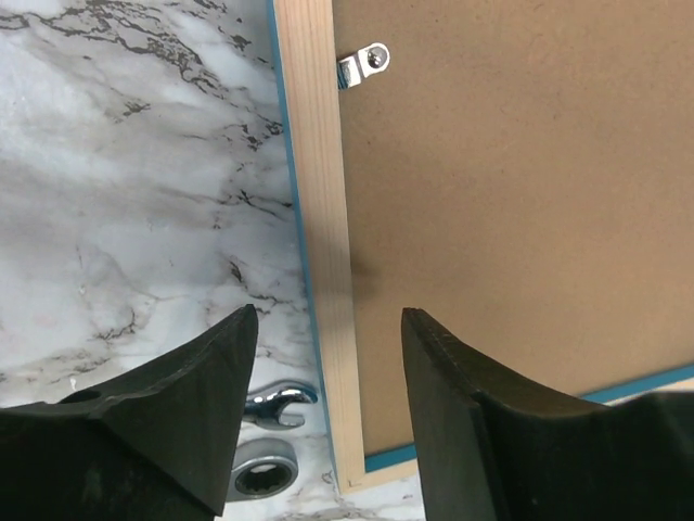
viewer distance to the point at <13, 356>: 154 mm
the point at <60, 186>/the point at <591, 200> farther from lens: the point at <591, 200>
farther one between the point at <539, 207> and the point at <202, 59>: the point at <539, 207>
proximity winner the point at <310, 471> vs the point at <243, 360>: the point at <243, 360>
